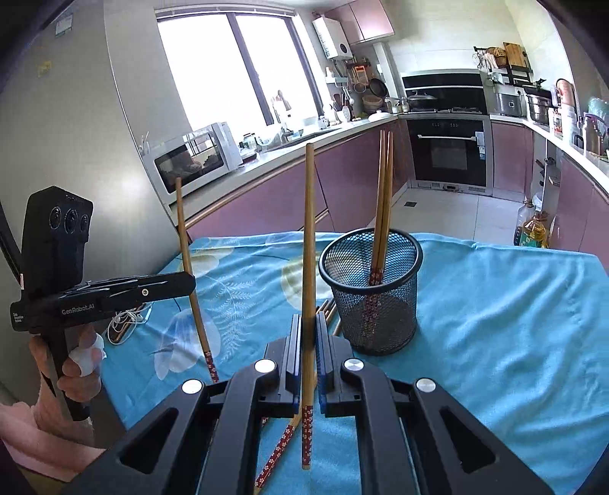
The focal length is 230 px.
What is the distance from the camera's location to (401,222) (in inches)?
68.67

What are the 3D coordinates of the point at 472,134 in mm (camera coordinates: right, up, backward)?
(1457, 1129, -1421)

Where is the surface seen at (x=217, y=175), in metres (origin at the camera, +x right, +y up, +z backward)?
(-0.390, 0.388, -0.928)

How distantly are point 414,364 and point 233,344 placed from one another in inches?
8.67

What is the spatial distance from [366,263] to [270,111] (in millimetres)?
1889

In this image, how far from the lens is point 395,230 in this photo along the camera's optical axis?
0.210m

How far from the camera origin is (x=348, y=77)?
6.365 feet

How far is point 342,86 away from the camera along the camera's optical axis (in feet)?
6.170

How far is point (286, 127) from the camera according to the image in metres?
1.521

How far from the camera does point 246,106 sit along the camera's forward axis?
1459 mm

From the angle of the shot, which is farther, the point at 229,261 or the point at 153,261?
the point at 153,261

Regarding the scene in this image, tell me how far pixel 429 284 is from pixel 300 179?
94.3 cm

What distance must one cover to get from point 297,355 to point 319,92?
8.406 ft

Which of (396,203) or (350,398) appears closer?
(350,398)

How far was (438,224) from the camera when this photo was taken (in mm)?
1583

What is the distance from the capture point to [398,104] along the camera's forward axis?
1.960m

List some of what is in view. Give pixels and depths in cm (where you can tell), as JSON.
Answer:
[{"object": "black mesh cup", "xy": [374, 296]}, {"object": "blue floral cloth", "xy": [514, 305]}, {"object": "oven", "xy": [447, 153], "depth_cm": 171.6}, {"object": "microwave", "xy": [194, 156], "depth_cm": 83.6}]

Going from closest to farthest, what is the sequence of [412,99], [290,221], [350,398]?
[350,398] → [290,221] → [412,99]
